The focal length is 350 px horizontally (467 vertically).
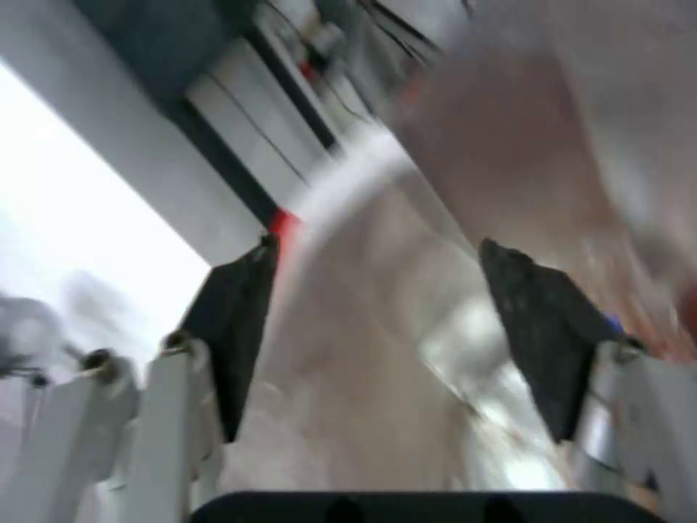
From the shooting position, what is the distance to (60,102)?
0.656m

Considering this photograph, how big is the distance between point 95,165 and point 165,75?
0.211m

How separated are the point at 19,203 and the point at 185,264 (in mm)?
341

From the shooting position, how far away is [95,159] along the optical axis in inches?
27.11

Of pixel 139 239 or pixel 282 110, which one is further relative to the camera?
pixel 282 110

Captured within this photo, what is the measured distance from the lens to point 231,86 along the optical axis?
1059mm

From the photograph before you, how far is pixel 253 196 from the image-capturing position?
2.862 ft

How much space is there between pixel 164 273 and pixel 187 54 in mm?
398

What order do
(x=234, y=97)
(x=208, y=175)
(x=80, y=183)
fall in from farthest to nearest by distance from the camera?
(x=234, y=97) > (x=208, y=175) > (x=80, y=183)

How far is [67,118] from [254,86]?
580mm

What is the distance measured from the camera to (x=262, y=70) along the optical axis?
47.64 inches

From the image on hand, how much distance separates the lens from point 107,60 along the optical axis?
2.483 ft

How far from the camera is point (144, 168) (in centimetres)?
76.0

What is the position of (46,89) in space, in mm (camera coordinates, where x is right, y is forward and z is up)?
(-555, 644, 236)

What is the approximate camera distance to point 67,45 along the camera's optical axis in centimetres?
69.8

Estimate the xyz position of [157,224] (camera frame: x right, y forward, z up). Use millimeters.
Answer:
(-418, 767, 59)

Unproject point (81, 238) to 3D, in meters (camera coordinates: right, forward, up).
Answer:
(-0.604, 0.792, 0.038)

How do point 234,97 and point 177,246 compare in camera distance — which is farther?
point 234,97

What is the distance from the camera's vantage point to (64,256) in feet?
2.692

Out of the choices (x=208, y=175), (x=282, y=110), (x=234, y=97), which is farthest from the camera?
(x=282, y=110)

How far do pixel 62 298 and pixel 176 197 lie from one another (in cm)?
39.5

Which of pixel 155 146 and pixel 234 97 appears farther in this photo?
pixel 234 97

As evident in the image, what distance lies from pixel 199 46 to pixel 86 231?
42.4cm
